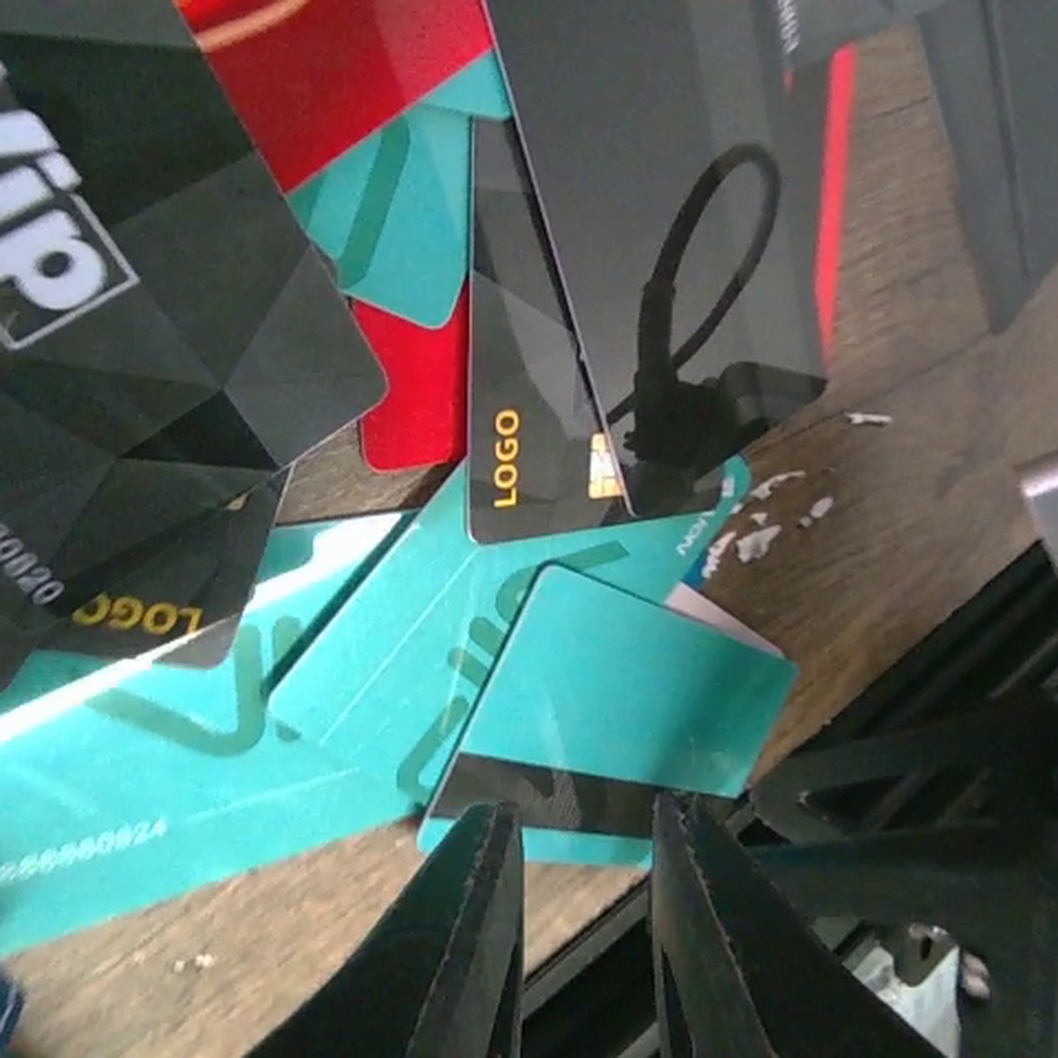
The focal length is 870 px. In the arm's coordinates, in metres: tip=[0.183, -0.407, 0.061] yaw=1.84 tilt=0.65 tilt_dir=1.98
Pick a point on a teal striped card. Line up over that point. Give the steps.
Teal striped card: at (620, 706)
Going straight down, the gripper lands at: (386, 670)
Offset right in the image ~ 0.047 m
Offset up in the image ~ -0.023 m
Image right, in the arm's axes = (cos(yaw), sin(yaw)) = (cos(1.84), sin(1.84)) = (-0.266, 0.964)
Image up, in the arm's axes = (-sin(yaw), cos(yaw)) = (-0.964, -0.266)
Move = offset right * image right + offset up * image up = 0.047 * (-0.266, 0.964) + (-0.023) * (-0.964, -0.266) = (0.010, 0.051) m
Target = tip + move = (0.183, -0.407) + (0.010, 0.051) = (0.193, -0.356) m
Distance to move = sqrt(0.010**2 + 0.051**2) = 0.052 m
Lined up before moving (within 0.02 m)? 0.052 >= 0.02, so no
